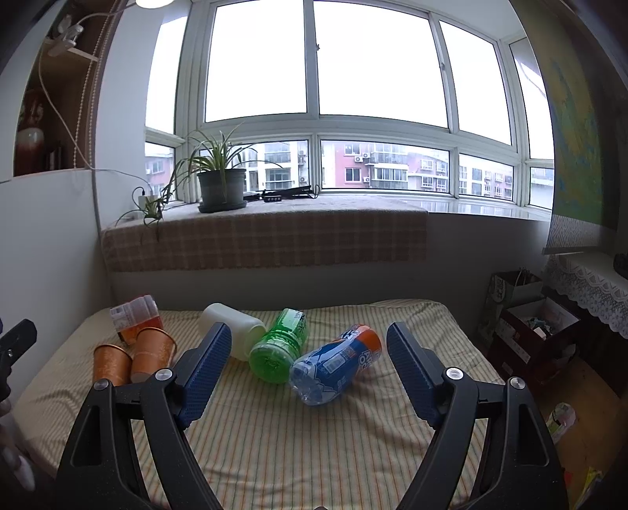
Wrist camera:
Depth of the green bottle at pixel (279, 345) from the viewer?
29.6 centimeters.
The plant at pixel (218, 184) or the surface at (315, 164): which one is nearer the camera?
The plant at pixel (218, 184).
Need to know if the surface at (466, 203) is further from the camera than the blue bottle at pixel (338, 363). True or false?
True.
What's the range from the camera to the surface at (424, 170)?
128.8 centimeters.
